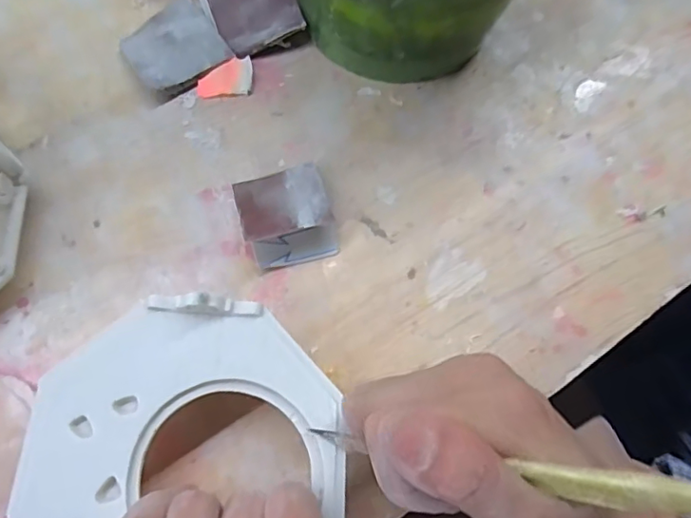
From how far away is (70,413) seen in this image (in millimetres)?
203

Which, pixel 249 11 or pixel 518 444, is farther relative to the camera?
pixel 249 11

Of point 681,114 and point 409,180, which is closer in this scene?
point 409,180

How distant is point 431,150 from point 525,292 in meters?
0.087

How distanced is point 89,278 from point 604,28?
0.325 meters

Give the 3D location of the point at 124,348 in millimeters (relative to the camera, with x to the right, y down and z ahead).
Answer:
(-87, 35, 215)

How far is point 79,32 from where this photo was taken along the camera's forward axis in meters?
0.314

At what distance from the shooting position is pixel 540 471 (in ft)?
0.577

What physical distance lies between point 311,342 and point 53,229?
0.453 ft

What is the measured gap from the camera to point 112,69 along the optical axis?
0.305 meters

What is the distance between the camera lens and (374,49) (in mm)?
296

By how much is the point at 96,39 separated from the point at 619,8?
314mm

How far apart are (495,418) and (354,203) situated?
0.458 feet

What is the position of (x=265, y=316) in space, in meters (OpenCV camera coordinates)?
(-0.033, 0.023, 0.226)

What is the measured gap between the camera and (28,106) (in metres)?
0.291

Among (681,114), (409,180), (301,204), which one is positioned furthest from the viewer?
(681,114)

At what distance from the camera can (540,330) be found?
0.275m

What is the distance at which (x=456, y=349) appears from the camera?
26.6 centimetres

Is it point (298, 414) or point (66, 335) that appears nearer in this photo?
point (298, 414)

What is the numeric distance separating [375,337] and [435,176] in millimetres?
93

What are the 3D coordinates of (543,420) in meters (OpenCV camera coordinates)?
(0.062, 0.051, 0.185)

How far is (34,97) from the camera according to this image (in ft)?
0.964

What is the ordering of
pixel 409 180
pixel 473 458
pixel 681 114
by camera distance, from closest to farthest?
pixel 473 458, pixel 409 180, pixel 681 114
